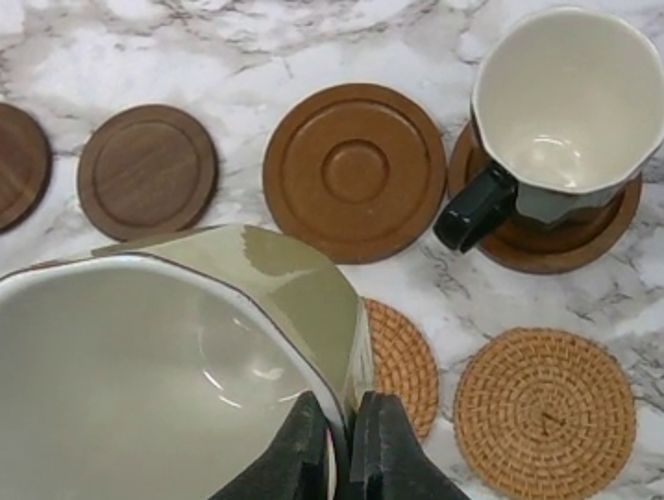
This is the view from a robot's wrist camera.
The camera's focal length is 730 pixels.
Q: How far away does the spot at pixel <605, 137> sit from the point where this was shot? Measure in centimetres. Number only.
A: 35.9
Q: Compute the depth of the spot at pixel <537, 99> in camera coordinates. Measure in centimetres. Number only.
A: 34.9
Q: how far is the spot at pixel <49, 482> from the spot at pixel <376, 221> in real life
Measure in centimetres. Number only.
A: 29.3
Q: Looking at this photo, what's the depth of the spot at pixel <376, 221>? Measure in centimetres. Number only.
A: 42.8
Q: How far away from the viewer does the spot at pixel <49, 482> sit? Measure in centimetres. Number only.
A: 15.6
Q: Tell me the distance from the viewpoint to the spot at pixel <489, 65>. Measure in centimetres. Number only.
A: 32.0
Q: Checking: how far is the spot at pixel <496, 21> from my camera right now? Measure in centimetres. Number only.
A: 45.6
